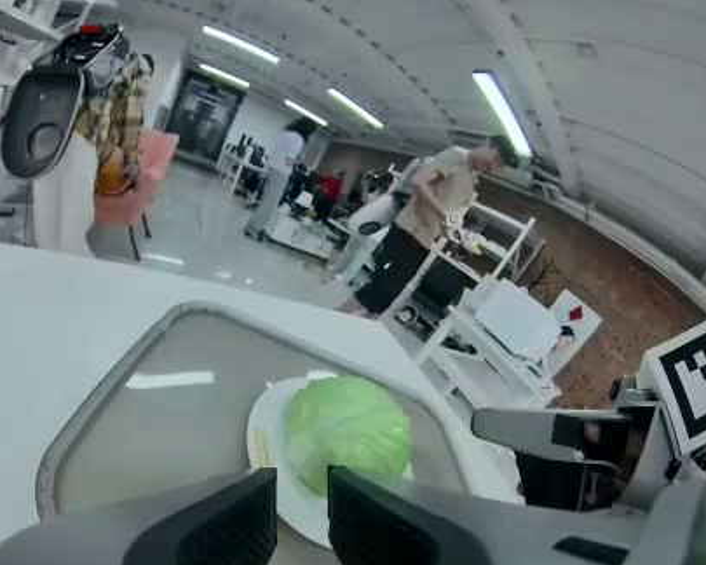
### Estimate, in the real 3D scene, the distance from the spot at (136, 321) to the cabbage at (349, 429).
about 0.21 m

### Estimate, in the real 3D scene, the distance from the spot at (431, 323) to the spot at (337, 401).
about 3.27 m

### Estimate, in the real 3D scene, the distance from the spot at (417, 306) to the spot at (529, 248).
about 1.74 m

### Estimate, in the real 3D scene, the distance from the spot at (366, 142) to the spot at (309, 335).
about 6.34 m

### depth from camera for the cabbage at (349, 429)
about 0.15 m

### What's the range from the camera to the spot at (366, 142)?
about 5.79 m

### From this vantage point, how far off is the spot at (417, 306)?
about 3.44 m

